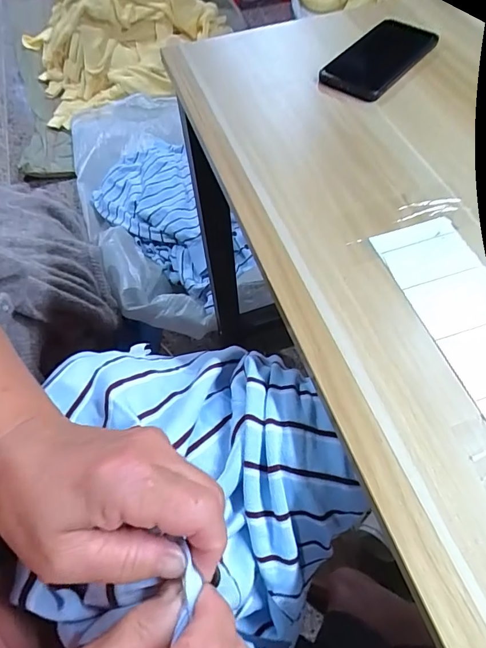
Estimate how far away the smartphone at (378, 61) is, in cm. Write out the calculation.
Edges: (319, 82), (438, 36)
Physical size across the view ≈ 15.6 cm
Size in pixels = √((438 - 319)² + (82 - 36)²) = 128 px
Focal length ≈ 430 px
Depth = focal length · physical size / size in pixels = 430 · 15.6 / 128 = 52.4 cm
